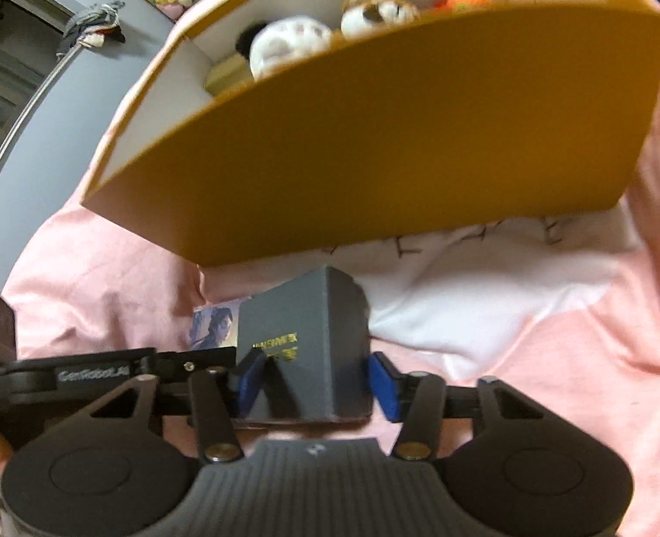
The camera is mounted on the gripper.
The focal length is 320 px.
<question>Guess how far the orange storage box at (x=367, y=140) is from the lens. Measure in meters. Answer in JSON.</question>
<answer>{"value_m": 0.102}</answer>
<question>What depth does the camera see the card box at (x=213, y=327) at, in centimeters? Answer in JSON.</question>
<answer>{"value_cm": 20.9}</answer>
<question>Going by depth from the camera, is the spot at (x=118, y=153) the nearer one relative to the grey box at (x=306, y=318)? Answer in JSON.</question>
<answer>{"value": false}</answer>
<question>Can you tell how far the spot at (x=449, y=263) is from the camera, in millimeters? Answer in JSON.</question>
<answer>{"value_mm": 163}</answer>
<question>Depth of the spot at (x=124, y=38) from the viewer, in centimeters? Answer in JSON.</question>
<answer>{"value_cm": 117.3}</answer>
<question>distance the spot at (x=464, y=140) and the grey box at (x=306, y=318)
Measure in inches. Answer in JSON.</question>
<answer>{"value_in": 3.6}</answer>
